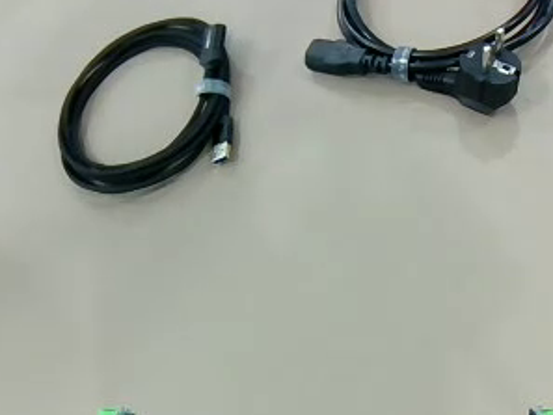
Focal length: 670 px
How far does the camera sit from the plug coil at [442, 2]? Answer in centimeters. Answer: 45.7
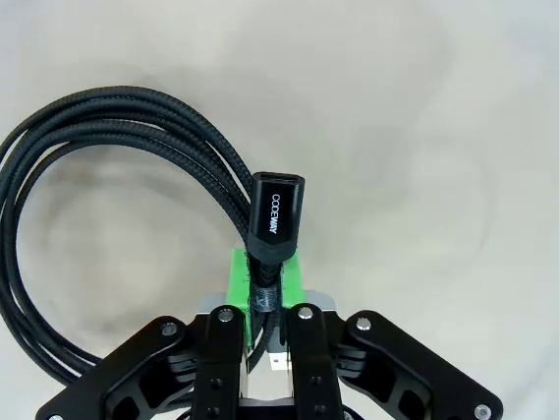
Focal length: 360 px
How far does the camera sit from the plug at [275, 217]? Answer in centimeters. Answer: 12.8
